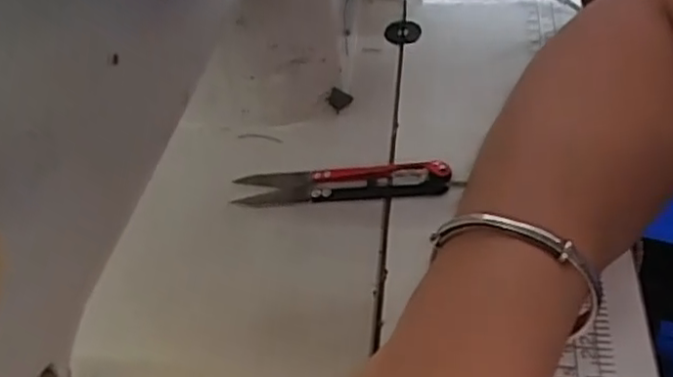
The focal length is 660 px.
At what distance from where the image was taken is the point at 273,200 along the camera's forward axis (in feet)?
1.08

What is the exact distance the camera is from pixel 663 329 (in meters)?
0.71

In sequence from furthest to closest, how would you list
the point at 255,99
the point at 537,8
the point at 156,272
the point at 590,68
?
1. the point at 537,8
2. the point at 255,99
3. the point at 156,272
4. the point at 590,68

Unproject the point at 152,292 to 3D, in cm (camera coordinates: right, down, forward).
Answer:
(-8.5, 4.8, 30.3)

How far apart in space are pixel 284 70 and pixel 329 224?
8.3 centimetres

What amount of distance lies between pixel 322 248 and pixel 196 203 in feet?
0.23

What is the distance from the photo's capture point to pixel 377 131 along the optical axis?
37.2 cm

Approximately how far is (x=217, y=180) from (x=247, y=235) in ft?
0.12

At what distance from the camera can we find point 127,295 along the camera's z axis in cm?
29.7

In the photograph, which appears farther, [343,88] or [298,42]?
[343,88]

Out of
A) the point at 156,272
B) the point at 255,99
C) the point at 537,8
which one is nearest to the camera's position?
the point at 156,272

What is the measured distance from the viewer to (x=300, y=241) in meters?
0.32

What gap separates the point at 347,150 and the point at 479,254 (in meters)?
0.16

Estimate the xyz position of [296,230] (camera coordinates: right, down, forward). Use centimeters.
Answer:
(-1.9, 2.1, 31.8)

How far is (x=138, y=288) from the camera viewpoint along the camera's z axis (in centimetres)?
30.3

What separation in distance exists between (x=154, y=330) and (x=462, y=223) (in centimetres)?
14.4

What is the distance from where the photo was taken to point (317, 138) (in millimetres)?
366

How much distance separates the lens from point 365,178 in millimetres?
329

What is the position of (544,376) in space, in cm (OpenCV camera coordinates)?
(6.5, 5.9, 20.7)

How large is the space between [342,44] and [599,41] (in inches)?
5.32

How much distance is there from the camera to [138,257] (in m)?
0.31

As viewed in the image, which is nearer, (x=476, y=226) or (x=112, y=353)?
(x=476, y=226)

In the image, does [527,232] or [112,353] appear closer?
[527,232]
